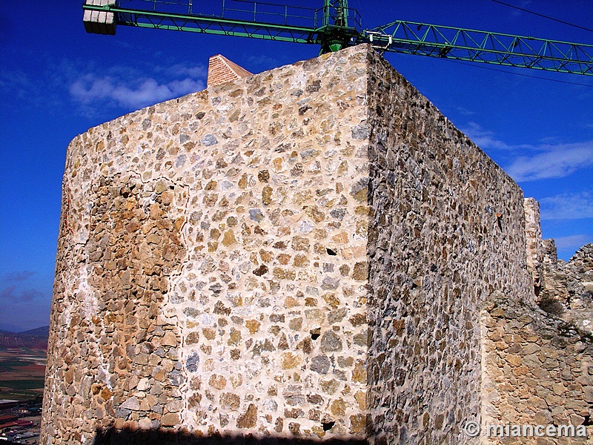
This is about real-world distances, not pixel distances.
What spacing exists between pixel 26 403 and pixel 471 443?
367 inches

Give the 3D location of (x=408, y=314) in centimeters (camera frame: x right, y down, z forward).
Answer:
(110, 90, 489)

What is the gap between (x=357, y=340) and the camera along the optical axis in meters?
4.17

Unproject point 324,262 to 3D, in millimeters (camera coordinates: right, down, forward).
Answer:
(248, 360, 4434)

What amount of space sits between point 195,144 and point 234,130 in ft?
1.74

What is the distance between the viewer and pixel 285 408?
14.3ft

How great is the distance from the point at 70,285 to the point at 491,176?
20.6 ft

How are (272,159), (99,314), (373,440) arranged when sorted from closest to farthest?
(373,440), (272,159), (99,314)

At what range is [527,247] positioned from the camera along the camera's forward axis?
9.52 meters

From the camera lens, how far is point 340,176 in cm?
449

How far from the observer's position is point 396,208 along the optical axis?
4.88 m

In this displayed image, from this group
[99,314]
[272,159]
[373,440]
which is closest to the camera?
[373,440]

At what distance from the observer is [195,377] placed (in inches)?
194

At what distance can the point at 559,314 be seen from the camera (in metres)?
10.0

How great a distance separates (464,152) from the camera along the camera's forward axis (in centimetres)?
674

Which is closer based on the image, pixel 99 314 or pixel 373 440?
pixel 373 440

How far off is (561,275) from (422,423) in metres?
7.32

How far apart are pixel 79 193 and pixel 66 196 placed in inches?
18.3

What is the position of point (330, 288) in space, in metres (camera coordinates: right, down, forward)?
(0.30, 0.57, 4.36)

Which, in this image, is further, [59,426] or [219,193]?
[59,426]

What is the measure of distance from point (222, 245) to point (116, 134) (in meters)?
2.35

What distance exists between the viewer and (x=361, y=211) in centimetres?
436
